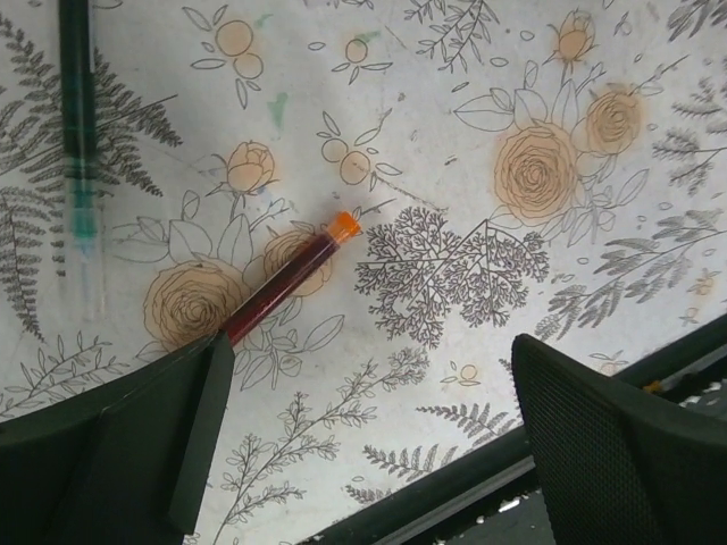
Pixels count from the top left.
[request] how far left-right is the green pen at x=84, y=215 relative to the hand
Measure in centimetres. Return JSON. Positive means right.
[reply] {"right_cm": -9.4}
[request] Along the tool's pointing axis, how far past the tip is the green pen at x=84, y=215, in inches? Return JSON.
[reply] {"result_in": 1.4}
